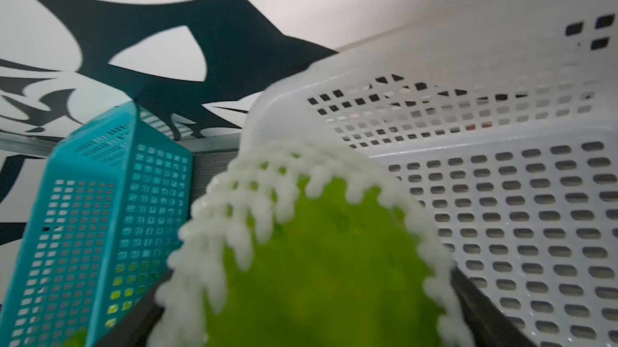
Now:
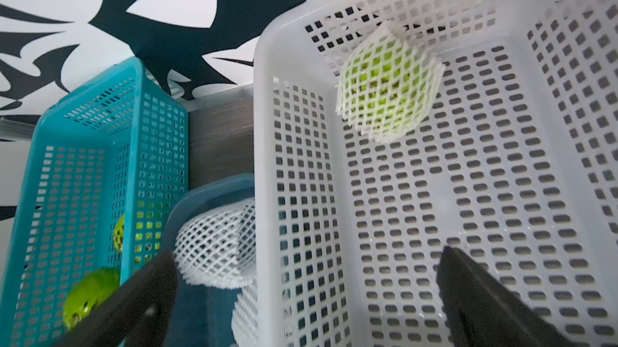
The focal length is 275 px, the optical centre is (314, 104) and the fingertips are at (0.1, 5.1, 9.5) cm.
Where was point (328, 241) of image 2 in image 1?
out of view
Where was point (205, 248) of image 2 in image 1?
out of view
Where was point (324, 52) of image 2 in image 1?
[334, 125]
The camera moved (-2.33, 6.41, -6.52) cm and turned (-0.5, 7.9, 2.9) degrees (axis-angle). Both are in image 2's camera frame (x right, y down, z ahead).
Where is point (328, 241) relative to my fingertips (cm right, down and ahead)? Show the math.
Same point in image 1: out of view, so can't triangulate
Depth by eye ≈ 24.9 cm
Right of the camera ≈ 1.3 cm
Down from the camera ≈ 11.6 cm
Offset = (right, down, depth) − fingertips = (1.3, 11.6, 24.9) − (0.1, 5.1, 9.5) = (1.2, 6.5, 15.4) cm
Would the fingertips close on that exact spot? no
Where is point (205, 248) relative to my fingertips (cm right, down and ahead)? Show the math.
Same point in image 1: out of view, so can't triangulate
Depth by eye ≈ 27.6 cm
Right of the camera ≈ -10.9 cm
Down from the camera ≈ 13.5 cm
Offset = (right, down, depth) − fingertips = (-10.9, 13.5, 27.6) − (0.1, 5.1, 9.5) = (-11.0, 8.4, 18.1) cm
Would the fingertips close on that exact spot? no
